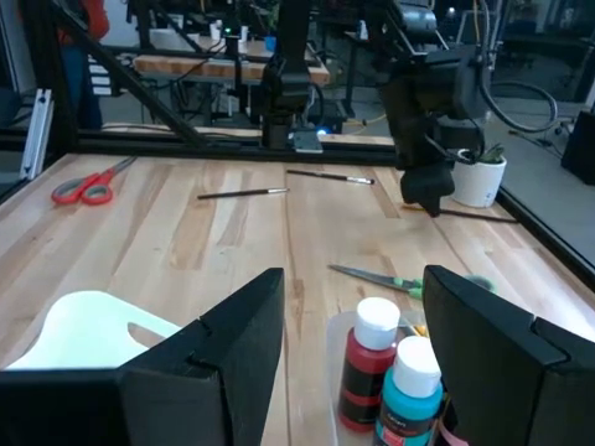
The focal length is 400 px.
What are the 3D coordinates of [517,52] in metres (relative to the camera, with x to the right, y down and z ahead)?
(2.558, -1.981, 4.479)

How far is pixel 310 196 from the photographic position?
619 millimetres

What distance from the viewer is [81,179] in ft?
2.065

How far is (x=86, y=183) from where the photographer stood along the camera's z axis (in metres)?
0.599

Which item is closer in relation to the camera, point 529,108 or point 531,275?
point 531,275

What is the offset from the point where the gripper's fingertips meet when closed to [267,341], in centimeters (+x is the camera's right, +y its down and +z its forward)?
(-2.4, 0.7, -2.4)

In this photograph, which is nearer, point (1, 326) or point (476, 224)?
point (1, 326)

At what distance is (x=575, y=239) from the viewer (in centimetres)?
227.5

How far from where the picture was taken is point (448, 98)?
0.419m

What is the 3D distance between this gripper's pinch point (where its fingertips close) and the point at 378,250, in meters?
0.401

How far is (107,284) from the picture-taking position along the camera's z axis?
420 millimetres

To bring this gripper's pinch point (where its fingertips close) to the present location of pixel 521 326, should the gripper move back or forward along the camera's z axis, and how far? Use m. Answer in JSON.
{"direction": "back", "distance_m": 0.040}

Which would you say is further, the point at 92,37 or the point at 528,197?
the point at 528,197

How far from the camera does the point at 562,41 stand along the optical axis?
424.8 cm

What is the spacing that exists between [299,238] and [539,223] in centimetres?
34.4

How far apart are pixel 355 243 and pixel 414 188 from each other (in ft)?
0.331

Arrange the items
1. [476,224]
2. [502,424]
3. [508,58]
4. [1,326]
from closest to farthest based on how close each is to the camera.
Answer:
[502,424]
[1,326]
[476,224]
[508,58]

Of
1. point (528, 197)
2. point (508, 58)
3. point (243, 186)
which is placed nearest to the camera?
point (243, 186)

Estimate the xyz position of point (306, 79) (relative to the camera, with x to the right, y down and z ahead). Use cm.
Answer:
(1.6, -23.6, 66.3)

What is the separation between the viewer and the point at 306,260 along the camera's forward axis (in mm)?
474

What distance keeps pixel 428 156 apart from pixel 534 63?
16.584 feet

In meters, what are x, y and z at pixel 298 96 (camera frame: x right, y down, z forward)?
(0.002, -0.211, 0.670)

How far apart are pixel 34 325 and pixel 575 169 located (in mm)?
3817

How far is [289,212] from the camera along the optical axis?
57.3 cm

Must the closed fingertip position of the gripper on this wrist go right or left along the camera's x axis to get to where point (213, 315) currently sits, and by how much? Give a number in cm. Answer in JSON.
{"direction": "left", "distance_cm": 3.4}

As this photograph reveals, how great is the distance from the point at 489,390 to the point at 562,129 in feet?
15.722

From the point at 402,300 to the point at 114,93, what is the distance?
67.74 inches
